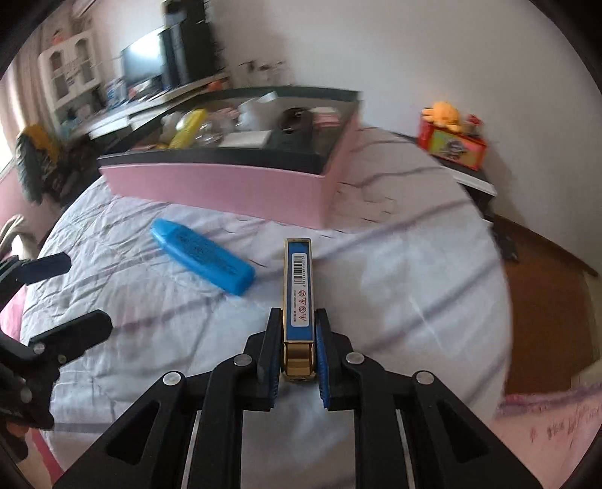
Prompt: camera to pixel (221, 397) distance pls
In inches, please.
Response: Close to 2.3 inches.

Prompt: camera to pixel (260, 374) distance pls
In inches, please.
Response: Close to 2.8 inches.

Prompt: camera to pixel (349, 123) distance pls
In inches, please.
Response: Close to 7.5 inches.

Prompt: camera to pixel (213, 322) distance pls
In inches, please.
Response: Close to 4.9 inches.

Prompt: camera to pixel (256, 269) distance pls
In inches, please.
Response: Close to 5.8 inches.

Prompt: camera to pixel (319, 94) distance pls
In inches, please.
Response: Close to 10.8 inches.

